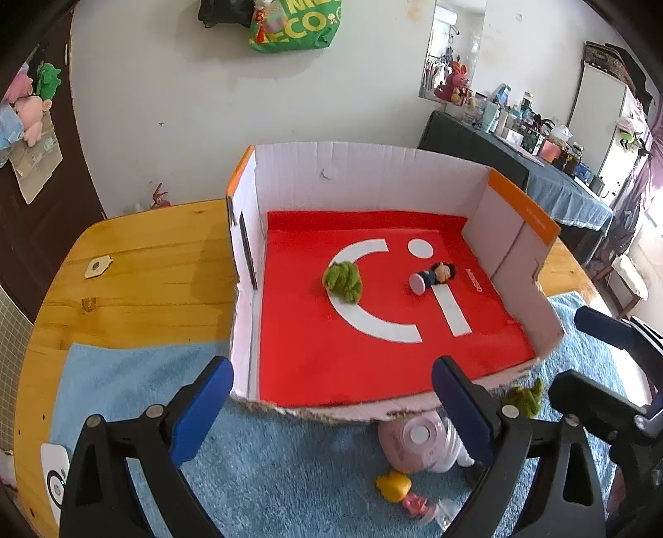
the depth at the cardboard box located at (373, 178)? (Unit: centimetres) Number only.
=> 25.6
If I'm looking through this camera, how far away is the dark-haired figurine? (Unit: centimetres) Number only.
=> 24.3
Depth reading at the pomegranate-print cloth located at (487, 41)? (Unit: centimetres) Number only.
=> Not in the image.
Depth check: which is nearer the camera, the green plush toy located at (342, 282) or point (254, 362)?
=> point (254, 362)
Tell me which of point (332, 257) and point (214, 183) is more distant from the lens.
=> point (214, 183)
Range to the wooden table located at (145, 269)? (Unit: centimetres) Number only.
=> 24.7
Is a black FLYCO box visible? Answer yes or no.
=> No.
